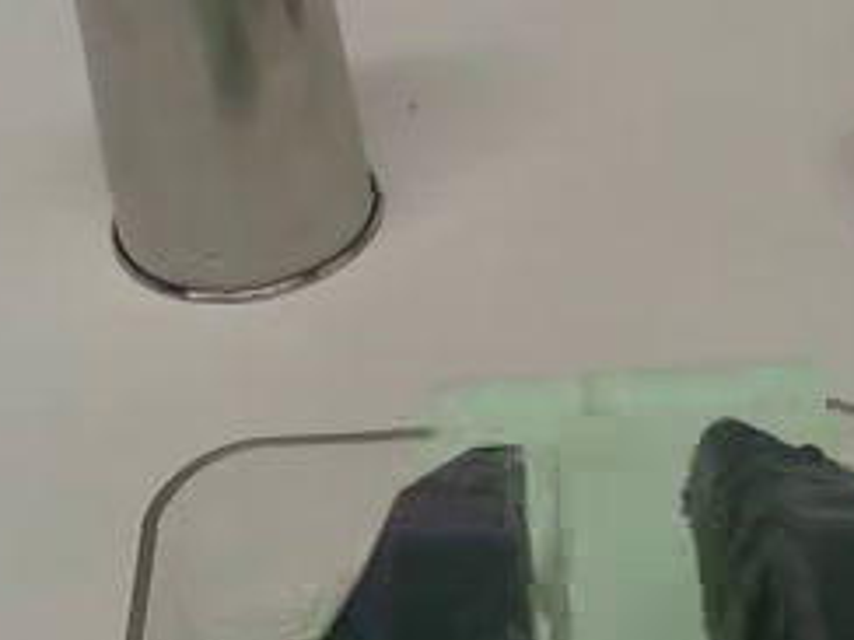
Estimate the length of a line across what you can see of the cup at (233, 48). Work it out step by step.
True size ≈ 5.3 cm
Endpoints: (87, 74), (342, 30)
Size in the image = √((342 − 87)² + (74 − 30)²) = 259 px
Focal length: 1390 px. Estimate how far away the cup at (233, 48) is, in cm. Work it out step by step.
Depth = focal length × true size / size in the image = 1390 × 5.3 / 259 = 28.4 cm
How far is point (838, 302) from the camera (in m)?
0.29
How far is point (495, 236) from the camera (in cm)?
31.4
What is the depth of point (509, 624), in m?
0.07
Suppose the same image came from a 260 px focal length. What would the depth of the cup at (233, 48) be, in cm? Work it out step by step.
Depth = focal length × true size / size in the image = 260 × 5.3 / 259 = 5.3 cm
